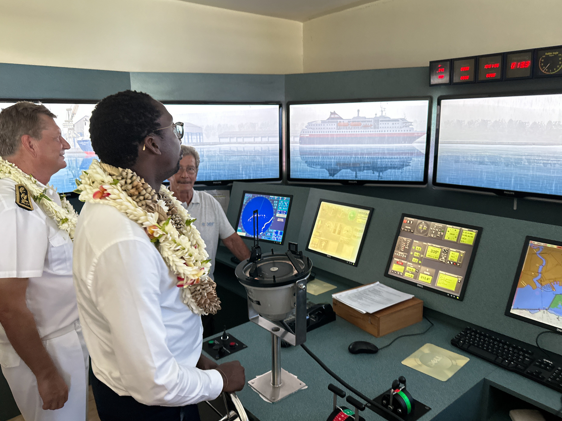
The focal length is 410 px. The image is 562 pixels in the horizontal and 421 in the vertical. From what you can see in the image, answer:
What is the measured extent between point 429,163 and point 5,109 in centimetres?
275

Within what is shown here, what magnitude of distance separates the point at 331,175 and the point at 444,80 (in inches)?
42.7

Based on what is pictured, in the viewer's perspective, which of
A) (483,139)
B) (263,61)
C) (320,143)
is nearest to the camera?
(483,139)

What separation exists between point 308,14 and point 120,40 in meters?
1.78

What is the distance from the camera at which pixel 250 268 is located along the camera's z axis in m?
1.28

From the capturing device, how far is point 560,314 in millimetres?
1479

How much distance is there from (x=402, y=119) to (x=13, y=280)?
107 inches

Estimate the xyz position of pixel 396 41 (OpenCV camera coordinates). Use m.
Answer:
(0.99, -1.45, 3.56)

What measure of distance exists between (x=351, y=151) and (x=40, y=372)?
8.54 ft

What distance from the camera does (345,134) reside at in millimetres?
3334

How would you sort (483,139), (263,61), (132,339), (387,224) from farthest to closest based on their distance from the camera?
(263,61) → (483,139) → (387,224) → (132,339)

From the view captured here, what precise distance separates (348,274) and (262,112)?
180cm

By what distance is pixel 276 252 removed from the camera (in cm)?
248

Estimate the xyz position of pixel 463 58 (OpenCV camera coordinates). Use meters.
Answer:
(1.25, -1.04, 2.85)

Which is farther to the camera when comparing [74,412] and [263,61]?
[263,61]

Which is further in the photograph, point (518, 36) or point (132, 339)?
point (518, 36)

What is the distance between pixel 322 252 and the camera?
2.33 m

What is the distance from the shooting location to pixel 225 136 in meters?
3.35

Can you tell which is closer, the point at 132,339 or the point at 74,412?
the point at 132,339

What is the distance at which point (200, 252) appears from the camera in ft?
3.98

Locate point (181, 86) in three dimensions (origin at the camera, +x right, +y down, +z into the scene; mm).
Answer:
(-784, -979, 3228)

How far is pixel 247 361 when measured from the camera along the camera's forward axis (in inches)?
60.7

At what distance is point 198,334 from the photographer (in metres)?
1.16
